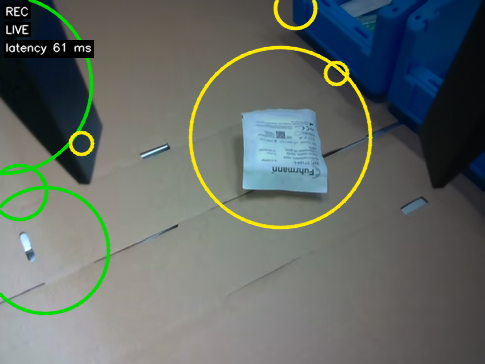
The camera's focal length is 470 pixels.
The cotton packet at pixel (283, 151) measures 6.9 centimeters across.
